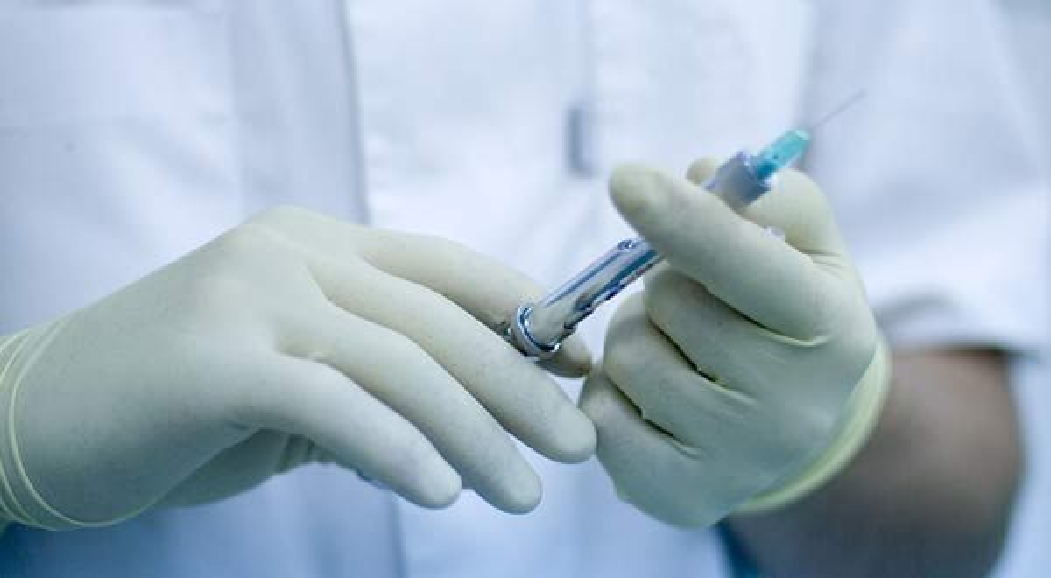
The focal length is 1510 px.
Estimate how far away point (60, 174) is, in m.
0.50
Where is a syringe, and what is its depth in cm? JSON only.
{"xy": [638, 254], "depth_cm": 42.5}
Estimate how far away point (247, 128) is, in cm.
51.6
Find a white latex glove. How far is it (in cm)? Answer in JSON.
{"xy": [733, 354], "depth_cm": 44.5}
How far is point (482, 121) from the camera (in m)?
0.54
